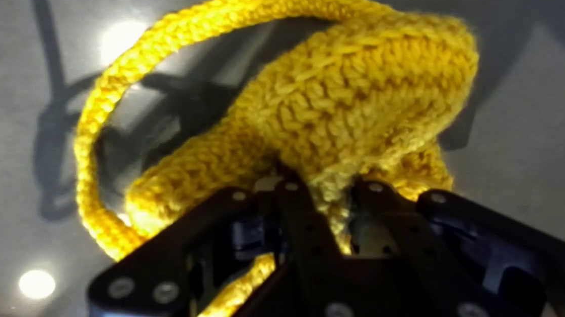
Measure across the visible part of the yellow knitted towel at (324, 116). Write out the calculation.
Real size ≈ 14.9 cm
Edge pixels: (78, 125), (457, 112)
Apparent size = sqrt((457 - 78)^2 + (125 - 112)^2) = 379 px
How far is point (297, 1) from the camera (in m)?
0.149
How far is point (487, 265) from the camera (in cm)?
10.7
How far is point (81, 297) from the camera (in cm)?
20.1
